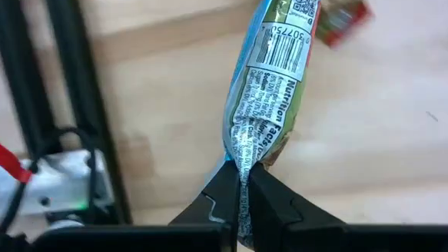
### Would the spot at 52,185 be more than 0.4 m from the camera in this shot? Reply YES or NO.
NO.

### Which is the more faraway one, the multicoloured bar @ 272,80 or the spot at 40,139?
The spot at 40,139.

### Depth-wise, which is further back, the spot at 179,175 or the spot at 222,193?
The spot at 179,175.

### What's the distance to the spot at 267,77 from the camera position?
0.103 m.

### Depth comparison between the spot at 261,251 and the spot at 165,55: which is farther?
The spot at 165,55.

